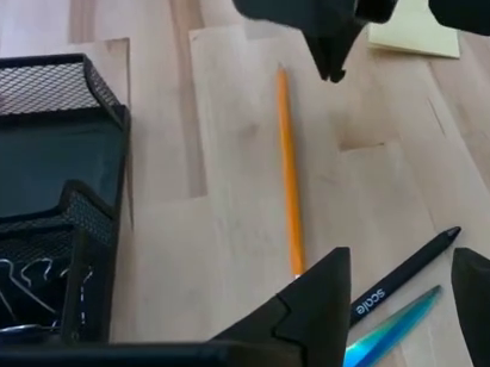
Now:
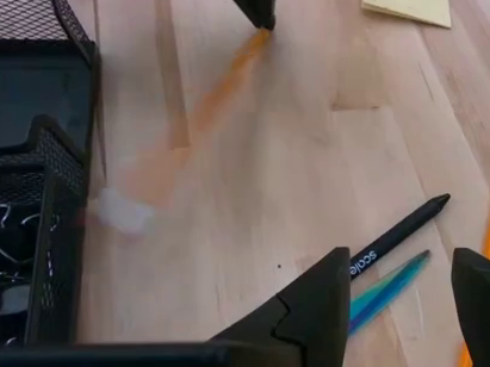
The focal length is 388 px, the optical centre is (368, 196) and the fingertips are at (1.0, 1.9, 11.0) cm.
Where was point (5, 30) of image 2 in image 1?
[41, 104]
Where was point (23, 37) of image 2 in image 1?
[57, 108]
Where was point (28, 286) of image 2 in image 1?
[58, 335]
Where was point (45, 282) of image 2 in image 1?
[73, 332]
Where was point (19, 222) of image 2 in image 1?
[58, 274]
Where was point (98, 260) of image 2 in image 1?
[125, 306]
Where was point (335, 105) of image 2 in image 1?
[344, 145]
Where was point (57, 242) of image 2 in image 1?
[88, 291]
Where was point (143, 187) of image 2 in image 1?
[166, 234]
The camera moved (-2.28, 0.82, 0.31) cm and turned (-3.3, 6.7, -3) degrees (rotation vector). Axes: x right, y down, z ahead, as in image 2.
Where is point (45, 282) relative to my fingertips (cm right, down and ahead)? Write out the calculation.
In image 1: (73, 332)
Lens distortion: small
Corrected for the turn = (73, 332) rotated by (3.3, -6.7, 3) degrees = (-6, 302)
Disparity in x = -6 - 45 = -51 px
Pixels from centre = -6 - 368 = -374 px
Depth = (focal length * move right - pixels from centre * move ahead) / disparity = (388 * (-2.28) - (-374) * 0.31) / (-51) = (-884.64 - (-115.94)) / (-51) = -768.7 / (-51) = 15.1 cm
Right of the camera = (x - centre x) * depth / focal length = (45 - 368) * 15.1 / 388 = -12.6 cm
Down from the camera = (y - centre y) * depth / focal length = (282 - 196) * 15.1 / 388 = 3.3 cm
From the fingertips = (right, down, depth) - fingertips = (-12.6, 3.3, 15.1) - (1.0, 1.9, 11.0) = (-13.6, 1.4, 4.1) cm
If I closed now, would that point be between the fingertips? no
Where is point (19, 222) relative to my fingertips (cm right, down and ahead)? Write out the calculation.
In image 1: (58, 274)
Lens distortion: small
Corrected for the turn = (58, 274) rotated by (3.3, -6.7, 3) degrees = (-24, 239)
Disparity in x = -24 - 19 = -43 px
Pixels from centre = -24 - 368 = -392 px
Depth = (focal length * move right - pixels from centre * move ahead) / disparity = (388 * (-2.28) - (-392) * 0.31) / (-43) = (-884.64 - (-121.52)) / (-43) = -763.12 / (-43) = 17.7 cm
Right of the camera ≈ -16.2 cm
Down from the camera ≈ 1.2 cm
From the fingertips = (right, down, depth) - fingertips = (-16.2, 1.2, 17.7) - (1.0, 1.9, 11.0) = (-17.2, -0.7, 6.7) cm
If I closed now, would that point be between the fingertips? no
